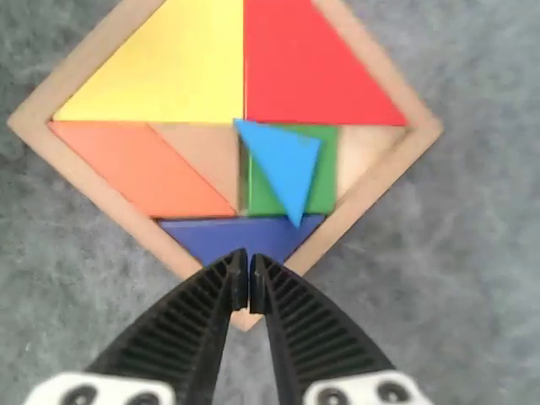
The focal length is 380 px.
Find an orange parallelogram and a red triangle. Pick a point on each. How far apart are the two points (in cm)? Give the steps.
Orange parallelogram: pixel (139, 164), depth ≈ 14.9 cm
Red triangle: pixel (309, 68), depth ≈ 15.4 cm
Gap in the image plane ≈ 7.7 cm
Depth gap = 15.4 − 14.9 = 0.5 cm
Straight-line distance = √(gap in the image plane² + depth gap²) = √(7.7² + 0.5²) = 7.7 cm
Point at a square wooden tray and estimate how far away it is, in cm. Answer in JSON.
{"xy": [380, 182], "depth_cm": 16.9}
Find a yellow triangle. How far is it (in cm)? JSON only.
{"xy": [169, 72], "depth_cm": 14.6}
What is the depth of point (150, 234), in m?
0.155
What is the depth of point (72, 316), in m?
0.164
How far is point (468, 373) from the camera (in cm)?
19.8
